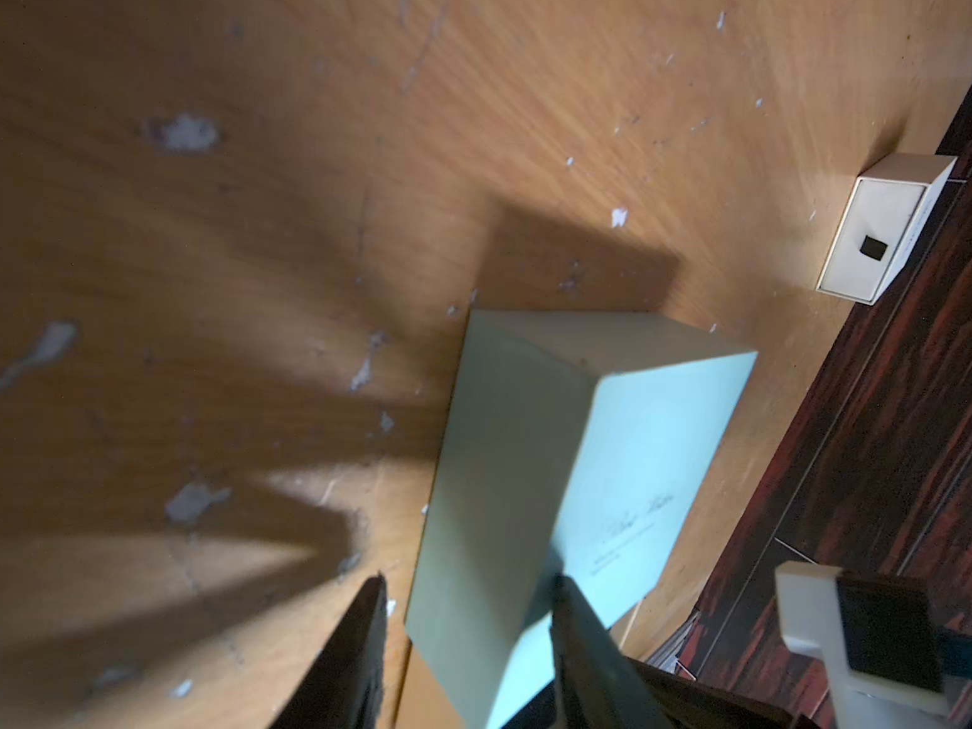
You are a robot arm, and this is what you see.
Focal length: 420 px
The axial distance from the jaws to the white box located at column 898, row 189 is 23 centimeters.
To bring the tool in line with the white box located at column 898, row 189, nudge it right.
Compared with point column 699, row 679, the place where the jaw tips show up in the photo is higher.
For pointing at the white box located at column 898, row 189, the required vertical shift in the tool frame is up.
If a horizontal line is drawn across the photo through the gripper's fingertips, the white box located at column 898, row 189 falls above it.
